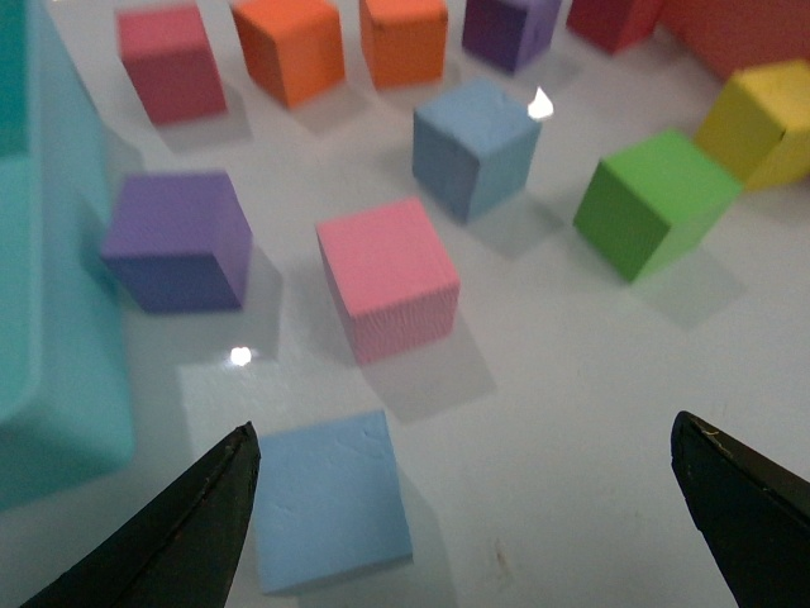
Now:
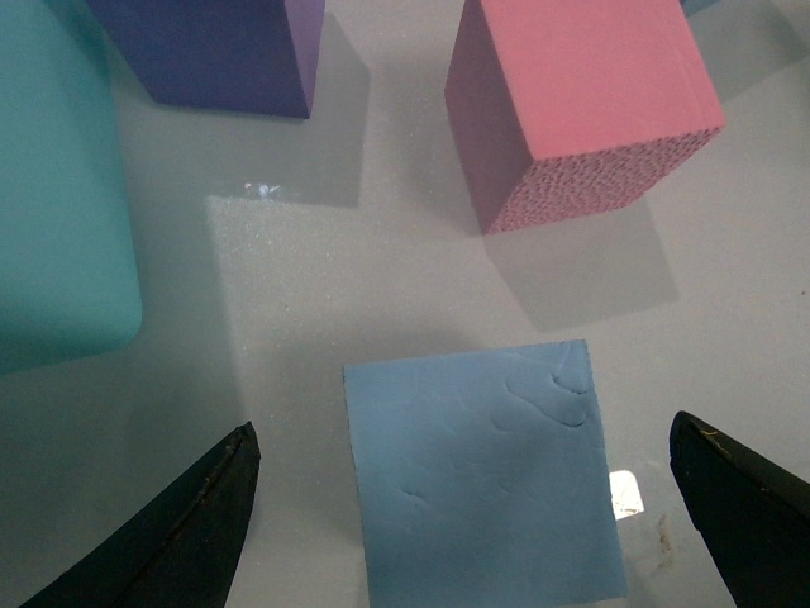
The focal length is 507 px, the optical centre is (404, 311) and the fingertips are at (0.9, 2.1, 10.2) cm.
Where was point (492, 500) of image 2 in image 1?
[330, 505]
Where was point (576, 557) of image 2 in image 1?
[380, 533]
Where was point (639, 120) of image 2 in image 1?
[409, 285]
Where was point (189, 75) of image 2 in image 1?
[166, 295]
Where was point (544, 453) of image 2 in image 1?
[360, 474]
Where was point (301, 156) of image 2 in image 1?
[238, 332]
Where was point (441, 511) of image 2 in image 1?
[299, 514]
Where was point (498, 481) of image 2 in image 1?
[332, 494]
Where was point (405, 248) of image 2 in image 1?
[308, 381]
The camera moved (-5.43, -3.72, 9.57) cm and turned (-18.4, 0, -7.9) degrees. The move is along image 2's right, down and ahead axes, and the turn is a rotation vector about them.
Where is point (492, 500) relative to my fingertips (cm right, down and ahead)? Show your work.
In image 1: (330, 505)
Lens distortion: small
Without the rotation = (330, 505) rotated by (18.4, 0, 7.9) degrees = (321, 323)
Parallax in y = 323 - 500 = -177 px
Pixels from centre = 323 - 311 = 12 px
Depth = (focal length * move down - pixels from centre * move ahead) / parallax = (507 * (-3.72) - 12 * 9.57) / (-177) = (-1886.04 - 114.84) / (-177) = -2000.88 / (-177) = 11.3 cm
Right of the camera = (x - centre x) * depth / focal length = (492 - 404) * 11.3 / 507 = 2.0 cm
Down from the camera = (y - centre y) * depth / focal length = (500 - 311) * 11.3 / 507 = 4.2 cm
Offset = (right, down, depth) - fingertips = (2.0, 4.2, 11.3) - (0.9, 2.1, 10.2) = (1.1, 2.1, 1.1) cm
Between the fingers? no
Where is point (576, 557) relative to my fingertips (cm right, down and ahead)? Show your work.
In image 1: (380, 533)
Lens distortion: small
Without the rotation = (380, 533) rotated by (18.4, 0, 7.9) degrees = (365, 353)
Parallax in x = 365 - 576 = -211 px
Pixels from centre = 365 - 404 = -39 px
Depth = (focal length * move right - pixels from centre * move ahead) / parallax = (507 * (-5.43) - (-39) * 9.57) / (-211) = (-2753.01 - (-373.23)) / (-211) = -2379.78 / (-211) = 11.3 cm
Right of the camera = (x - centre x) * depth / focal length = (576 - 404) * 11.3 / 507 = 3.8 cm
Down from the camera = (y - centre y) * depth / focal length = (557 - 311) * 11.3 / 507 = 5.5 cm
Offset = (right, down, depth) - fingertips = (3.8, 5.5, 11.3) - (0.9, 2.1, 10.2) = (2.9, 3.4, 1.1) cm
Between the fingers? no
